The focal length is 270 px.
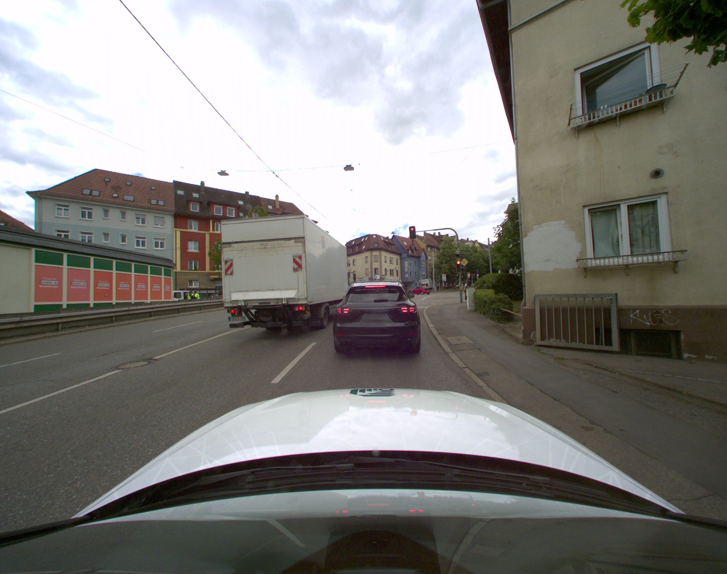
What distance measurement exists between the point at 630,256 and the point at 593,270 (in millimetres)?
666

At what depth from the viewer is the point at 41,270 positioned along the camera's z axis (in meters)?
11.2

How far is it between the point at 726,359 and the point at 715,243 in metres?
1.95

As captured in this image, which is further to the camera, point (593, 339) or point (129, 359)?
point (129, 359)

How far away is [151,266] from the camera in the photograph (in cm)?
1700

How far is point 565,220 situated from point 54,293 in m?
18.7

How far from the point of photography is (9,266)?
402 inches

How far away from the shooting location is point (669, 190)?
506cm

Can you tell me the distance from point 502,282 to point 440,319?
7.37 metres

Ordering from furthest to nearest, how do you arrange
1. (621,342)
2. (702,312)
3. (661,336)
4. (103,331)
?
(103,331) → (621,342) → (661,336) → (702,312)

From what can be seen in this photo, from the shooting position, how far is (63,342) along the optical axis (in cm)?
844

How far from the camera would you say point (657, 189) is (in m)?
5.15

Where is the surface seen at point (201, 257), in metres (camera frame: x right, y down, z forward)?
(-27.58, -4.49, 44.97)

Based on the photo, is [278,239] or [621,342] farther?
[278,239]

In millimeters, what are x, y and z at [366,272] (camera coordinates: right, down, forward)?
(-601, -3262, 71041)

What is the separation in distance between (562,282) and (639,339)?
1665mm

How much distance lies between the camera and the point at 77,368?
18.0ft

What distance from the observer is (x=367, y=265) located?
7041 centimetres

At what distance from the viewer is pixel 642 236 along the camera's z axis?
536 centimetres

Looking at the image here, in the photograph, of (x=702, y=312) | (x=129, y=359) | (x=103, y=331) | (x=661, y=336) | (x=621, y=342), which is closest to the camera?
(x=702, y=312)

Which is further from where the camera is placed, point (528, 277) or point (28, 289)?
point (28, 289)

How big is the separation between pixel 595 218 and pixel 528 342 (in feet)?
9.78

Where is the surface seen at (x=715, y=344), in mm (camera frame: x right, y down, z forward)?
(5939, 994, 4650)
